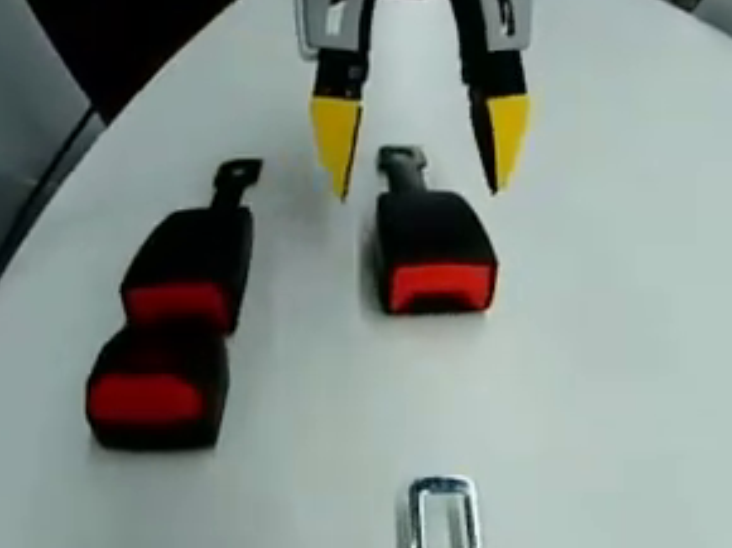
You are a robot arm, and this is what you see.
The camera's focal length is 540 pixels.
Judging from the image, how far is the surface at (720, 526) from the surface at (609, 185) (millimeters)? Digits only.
248
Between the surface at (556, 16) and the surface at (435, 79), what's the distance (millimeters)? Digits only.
471
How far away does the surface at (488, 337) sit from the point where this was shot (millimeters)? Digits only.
232
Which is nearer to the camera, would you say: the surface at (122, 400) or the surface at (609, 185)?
surface at (122, 400)
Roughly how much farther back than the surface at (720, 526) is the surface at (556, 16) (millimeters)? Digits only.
636
